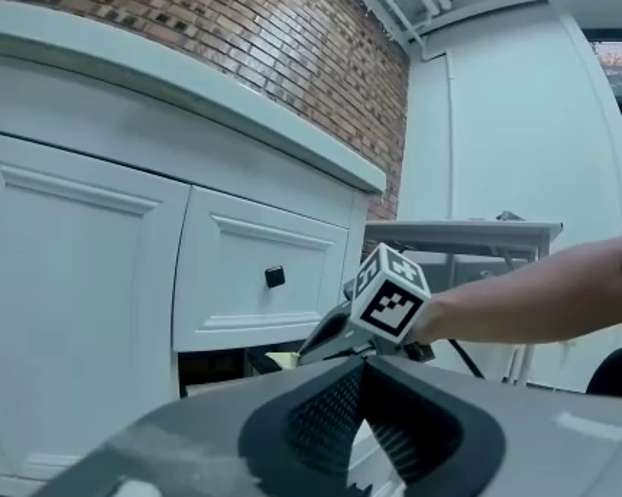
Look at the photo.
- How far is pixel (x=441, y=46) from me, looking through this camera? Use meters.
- About 1.082 m
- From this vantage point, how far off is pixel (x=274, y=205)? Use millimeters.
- About 353 mm
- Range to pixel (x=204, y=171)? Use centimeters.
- About 28.4 cm
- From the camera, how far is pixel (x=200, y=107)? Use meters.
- About 0.252 m
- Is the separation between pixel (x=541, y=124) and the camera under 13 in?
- No
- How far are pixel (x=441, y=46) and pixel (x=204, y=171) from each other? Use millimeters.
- About 1956 mm
